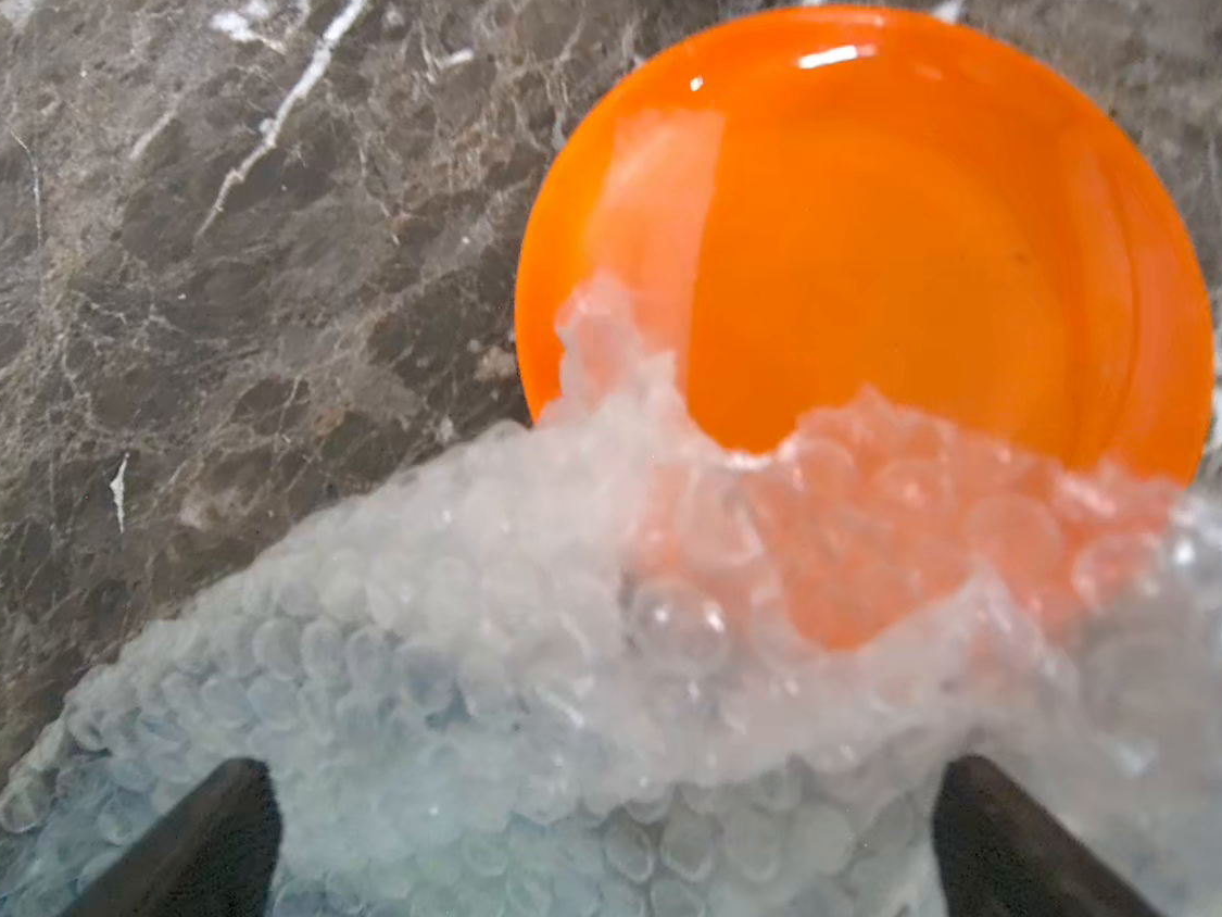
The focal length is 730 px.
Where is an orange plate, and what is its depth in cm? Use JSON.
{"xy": [860, 203], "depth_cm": 18.3}
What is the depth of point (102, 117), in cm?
21.8
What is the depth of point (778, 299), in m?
0.18
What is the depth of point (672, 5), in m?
0.22
